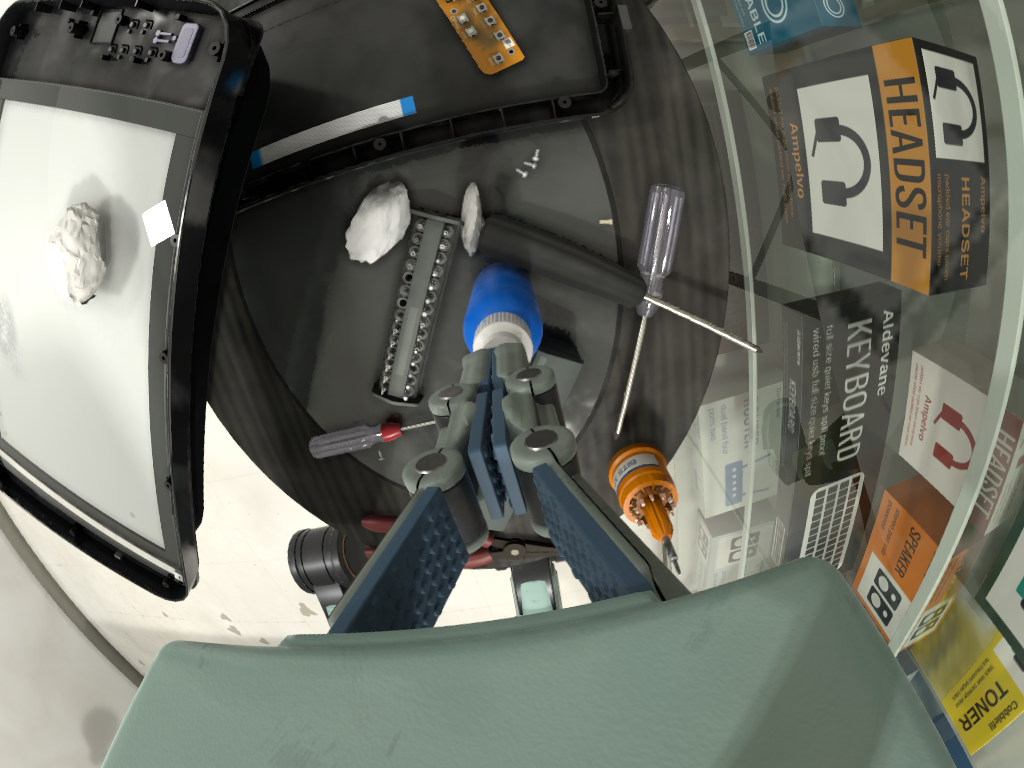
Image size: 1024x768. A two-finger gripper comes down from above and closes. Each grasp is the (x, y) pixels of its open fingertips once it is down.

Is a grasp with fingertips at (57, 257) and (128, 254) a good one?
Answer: Yes

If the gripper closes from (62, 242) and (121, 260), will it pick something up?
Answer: Yes

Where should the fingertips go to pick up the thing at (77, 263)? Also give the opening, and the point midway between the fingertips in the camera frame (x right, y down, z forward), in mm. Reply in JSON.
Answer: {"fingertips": [[71, 184], [108, 328]], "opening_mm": 89, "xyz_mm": [-239, -72, 175]}

